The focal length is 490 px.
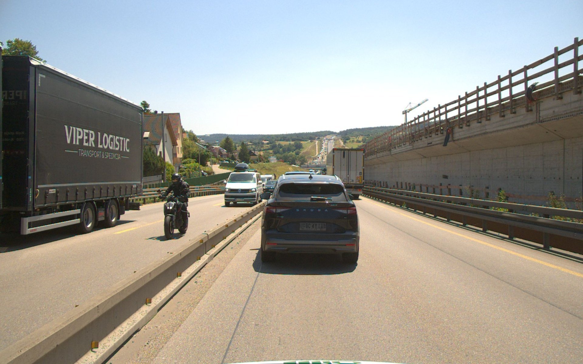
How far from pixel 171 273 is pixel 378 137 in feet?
166

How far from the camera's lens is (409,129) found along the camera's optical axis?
3794 cm

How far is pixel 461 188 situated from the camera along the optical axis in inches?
1027

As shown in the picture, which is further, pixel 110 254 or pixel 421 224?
pixel 421 224

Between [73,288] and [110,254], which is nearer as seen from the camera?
[73,288]

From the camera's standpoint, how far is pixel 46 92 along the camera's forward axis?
443 inches

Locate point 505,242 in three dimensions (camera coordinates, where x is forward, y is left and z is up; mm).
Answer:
(12532, -5338, -1546)

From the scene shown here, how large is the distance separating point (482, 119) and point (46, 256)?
20.4 meters

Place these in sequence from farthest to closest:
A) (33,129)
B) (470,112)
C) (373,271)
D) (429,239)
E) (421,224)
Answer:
1. (470,112)
2. (421,224)
3. (429,239)
4. (33,129)
5. (373,271)

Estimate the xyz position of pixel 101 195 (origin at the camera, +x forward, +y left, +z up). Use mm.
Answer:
(14622, 5815, -475)

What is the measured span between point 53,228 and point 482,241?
10.7m

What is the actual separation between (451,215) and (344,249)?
42.0ft

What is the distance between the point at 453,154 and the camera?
3150 centimetres

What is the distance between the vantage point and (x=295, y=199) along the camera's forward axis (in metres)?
8.24

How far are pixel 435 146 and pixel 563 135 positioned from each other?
1434 centimetres

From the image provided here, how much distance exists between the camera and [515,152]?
2268 cm

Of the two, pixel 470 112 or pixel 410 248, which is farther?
pixel 470 112

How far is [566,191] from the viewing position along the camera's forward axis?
60.5 ft

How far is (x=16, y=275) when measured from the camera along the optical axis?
7803 millimetres

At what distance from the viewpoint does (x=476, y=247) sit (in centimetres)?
1143

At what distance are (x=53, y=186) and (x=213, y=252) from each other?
4696 millimetres

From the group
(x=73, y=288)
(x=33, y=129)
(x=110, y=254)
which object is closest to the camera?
(x=73, y=288)

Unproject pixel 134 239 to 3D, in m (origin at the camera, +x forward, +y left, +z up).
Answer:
(12.57, 4.15, -1.49)
